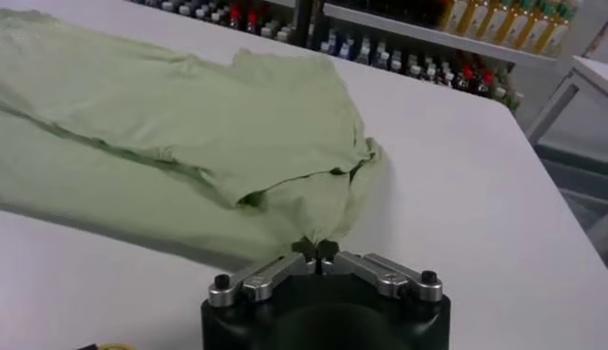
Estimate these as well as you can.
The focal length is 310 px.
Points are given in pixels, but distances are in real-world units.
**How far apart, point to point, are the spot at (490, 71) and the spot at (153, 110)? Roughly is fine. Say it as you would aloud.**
One hundred forty-four centimetres.

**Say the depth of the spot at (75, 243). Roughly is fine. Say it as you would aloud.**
Twenty-three centimetres.

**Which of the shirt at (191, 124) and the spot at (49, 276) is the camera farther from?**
The shirt at (191, 124).

